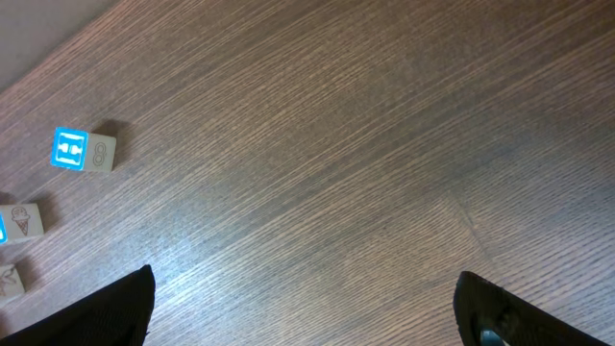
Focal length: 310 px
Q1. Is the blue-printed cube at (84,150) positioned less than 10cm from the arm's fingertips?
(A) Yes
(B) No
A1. B

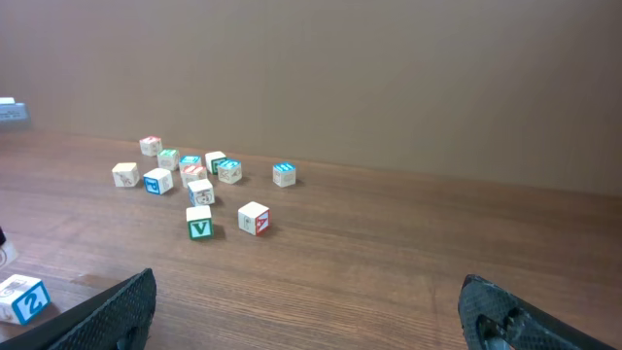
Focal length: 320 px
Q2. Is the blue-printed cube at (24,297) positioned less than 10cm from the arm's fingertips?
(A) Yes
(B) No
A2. B

